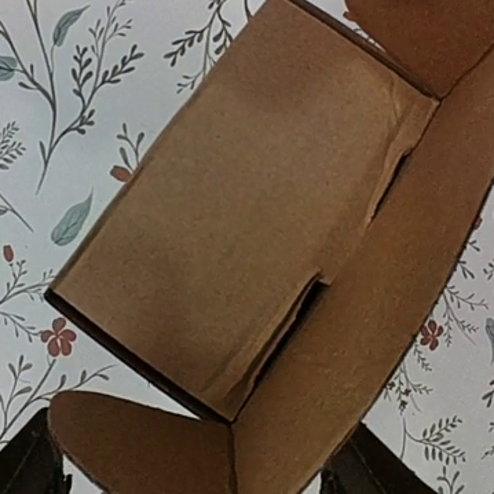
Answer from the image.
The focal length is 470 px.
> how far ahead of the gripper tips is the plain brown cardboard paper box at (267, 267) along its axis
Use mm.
33 mm along the approach axis.
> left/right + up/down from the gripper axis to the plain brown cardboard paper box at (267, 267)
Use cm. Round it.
It's 2 cm right and 2 cm up in the gripper's frame.
